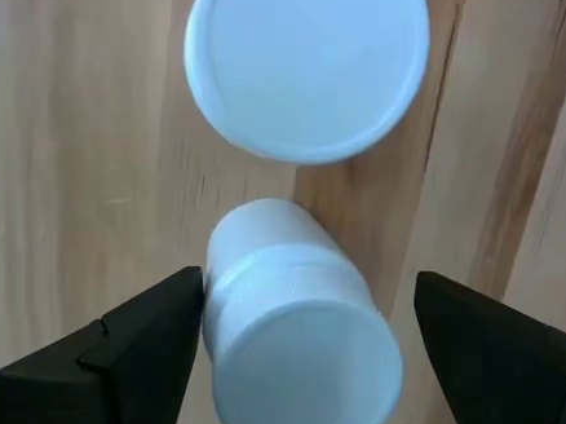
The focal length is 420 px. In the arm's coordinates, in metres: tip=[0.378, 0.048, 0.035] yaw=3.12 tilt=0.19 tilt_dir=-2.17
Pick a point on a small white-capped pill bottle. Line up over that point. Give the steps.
Small white-capped pill bottle: at (301, 332)
Spot straight below the gripper: (317, 292)
Error right in the image ≈ -0.009 m
Error up in the image ≈ 0.006 m (measured in the arm's xy plane; from this camera angle, the point appears below the landing spot)
Image right, in the arm's axes = (cos(yaw), sin(yaw)) = (cos(3.12), sin(3.12)) = (-1.000, 0.022)
Image up, in the arm's axes = (-sin(yaw), cos(yaw)) = (-0.022, -1.000)
Move = error right × image right + error up × image up = -0.009 × (-1.000, 0.022) + 0.006 × (-0.022, -1.000) = (0.009, -0.006) m
Target = tip + move = (0.378, 0.048) + (0.009, -0.006) = (0.387, 0.042) m
Length of the move = √(0.009² + (-0.006)²) = 0.011 m
Lined up before moving (within 0.02 m)? 0.011 < 0.02, so yes
